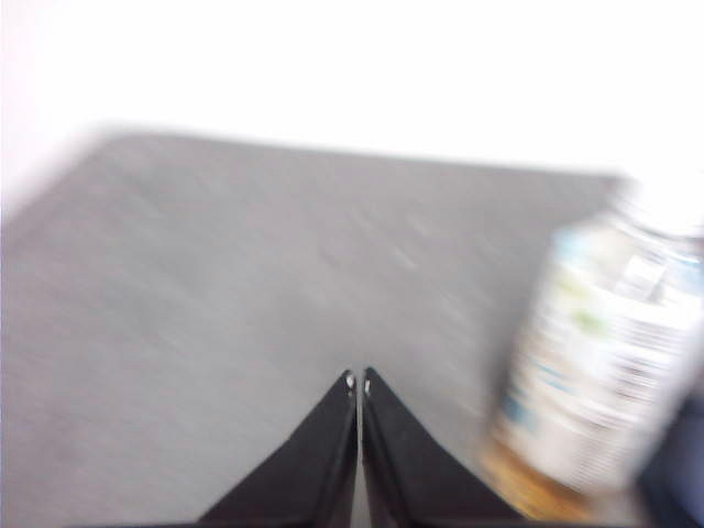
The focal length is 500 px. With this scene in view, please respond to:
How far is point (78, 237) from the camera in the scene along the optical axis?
490mm

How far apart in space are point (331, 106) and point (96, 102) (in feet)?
1.045

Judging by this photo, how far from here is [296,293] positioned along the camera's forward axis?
0.445 m

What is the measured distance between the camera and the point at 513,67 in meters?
0.618

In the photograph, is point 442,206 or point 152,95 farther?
point 152,95

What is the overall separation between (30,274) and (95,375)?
14.9cm

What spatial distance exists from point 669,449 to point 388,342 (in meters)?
0.205

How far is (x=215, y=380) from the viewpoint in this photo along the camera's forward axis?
0.361 m

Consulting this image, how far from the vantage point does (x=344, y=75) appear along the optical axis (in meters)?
0.636

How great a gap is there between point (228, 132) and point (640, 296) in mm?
602

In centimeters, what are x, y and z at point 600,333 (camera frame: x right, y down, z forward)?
(10.5, 3.0, 21.9)

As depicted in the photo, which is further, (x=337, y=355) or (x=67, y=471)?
(x=337, y=355)

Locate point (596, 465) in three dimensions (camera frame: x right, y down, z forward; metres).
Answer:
(0.114, 0.097, 0.242)

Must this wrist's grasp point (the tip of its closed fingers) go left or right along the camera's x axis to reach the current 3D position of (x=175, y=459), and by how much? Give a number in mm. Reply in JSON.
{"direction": "left", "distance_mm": 115}

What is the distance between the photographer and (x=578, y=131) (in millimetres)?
661

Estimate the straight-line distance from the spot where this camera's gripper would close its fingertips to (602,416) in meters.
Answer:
0.165

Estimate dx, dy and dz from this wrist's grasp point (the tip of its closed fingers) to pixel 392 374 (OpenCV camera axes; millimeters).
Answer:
(23, 53, 254)

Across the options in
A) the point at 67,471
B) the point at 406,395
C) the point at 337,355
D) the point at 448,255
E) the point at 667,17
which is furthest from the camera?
the point at 667,17

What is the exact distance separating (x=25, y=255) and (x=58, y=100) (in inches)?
12.61

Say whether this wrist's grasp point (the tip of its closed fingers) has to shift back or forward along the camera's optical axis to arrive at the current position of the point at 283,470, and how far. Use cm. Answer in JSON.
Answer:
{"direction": "back", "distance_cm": 4.5}

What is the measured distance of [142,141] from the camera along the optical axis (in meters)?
0.678

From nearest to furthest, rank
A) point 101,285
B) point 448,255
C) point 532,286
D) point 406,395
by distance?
1. point 406,395
2. point 101,285
3. point 532,286
4. point 448,255

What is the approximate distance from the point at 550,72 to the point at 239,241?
1.414 ft

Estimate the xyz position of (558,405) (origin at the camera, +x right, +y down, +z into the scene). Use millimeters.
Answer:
(98, 70, 250)

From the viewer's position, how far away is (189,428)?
327 millimetres

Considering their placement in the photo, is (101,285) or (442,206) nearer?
(101,285)

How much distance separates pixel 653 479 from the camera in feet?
1.032
